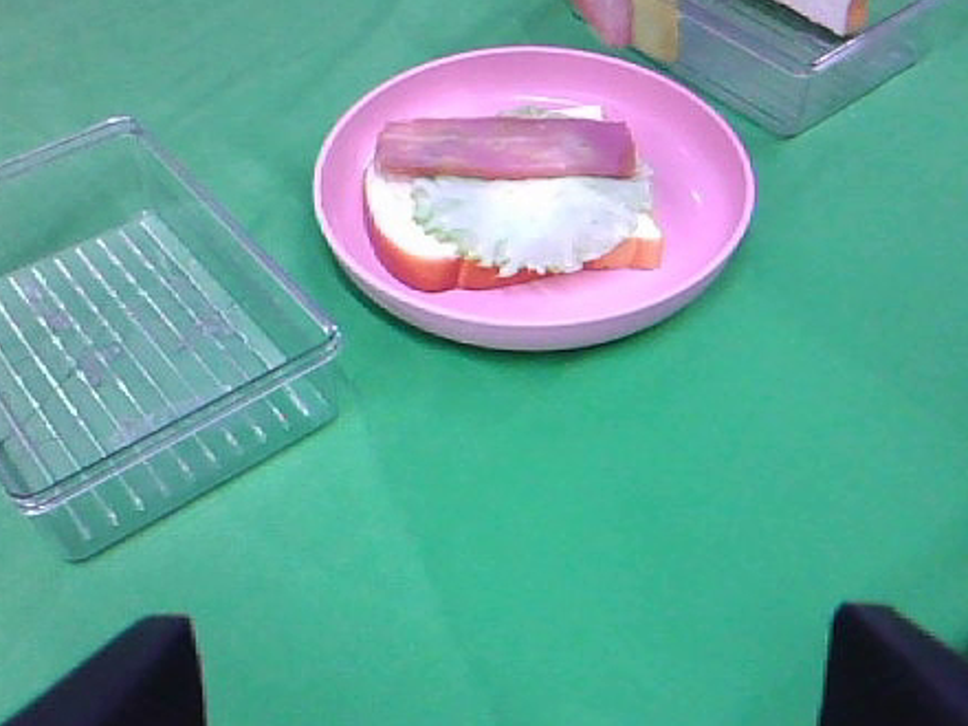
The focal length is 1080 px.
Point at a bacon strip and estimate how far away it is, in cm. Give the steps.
Location: (500, 146)
Opposite edges: (377, 147), (632, 147)
Apparent span = 632 - 377 = 255 px
Real span: about 12.6 cm
Distance = focal length * real span / apparent span = 1080 * 12.6 / 255 = 53.4 cm
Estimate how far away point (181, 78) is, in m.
0.628
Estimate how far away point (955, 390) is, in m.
0.475
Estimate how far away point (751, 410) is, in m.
0.467
